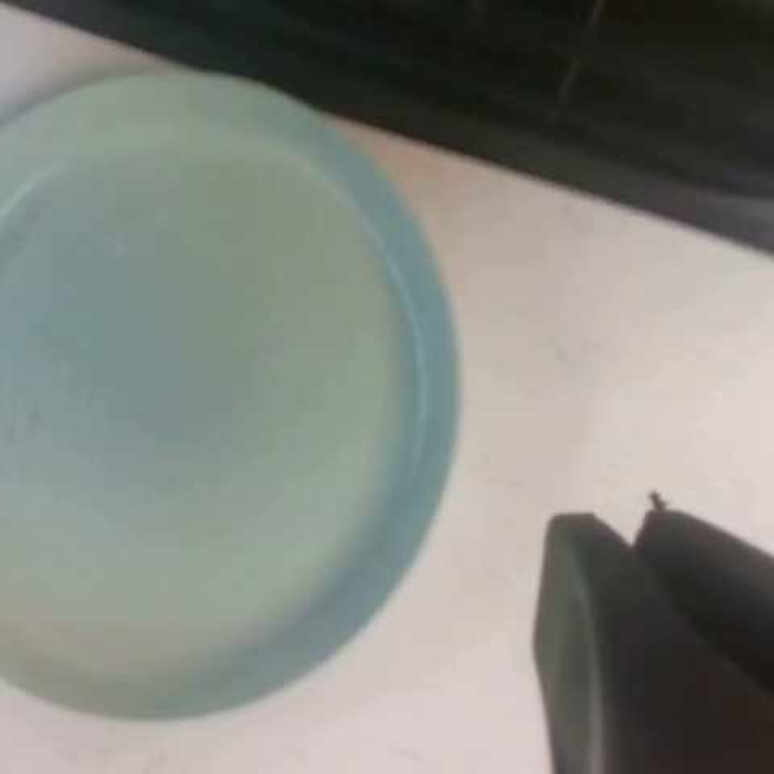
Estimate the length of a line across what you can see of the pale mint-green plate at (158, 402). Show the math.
Physical size ≈ 20.1 cm
Edges: (160, 76), (160, 716)
Apparent size = 716 - 76 = 640 px
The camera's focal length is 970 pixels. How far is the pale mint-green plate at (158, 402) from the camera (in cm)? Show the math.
Distance from the camera = focal length * physical size / apparent size = 970 * 20.1 / 640 = 30.5 cm
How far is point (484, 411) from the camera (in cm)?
28.1
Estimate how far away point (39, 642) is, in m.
0.32
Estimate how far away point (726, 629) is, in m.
0.09
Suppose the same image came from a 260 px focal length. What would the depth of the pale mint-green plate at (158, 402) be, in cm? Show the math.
Distance from the camera = focal length * physical size / apparent size = 260 * 20.1 / 640 = 8.2 cm
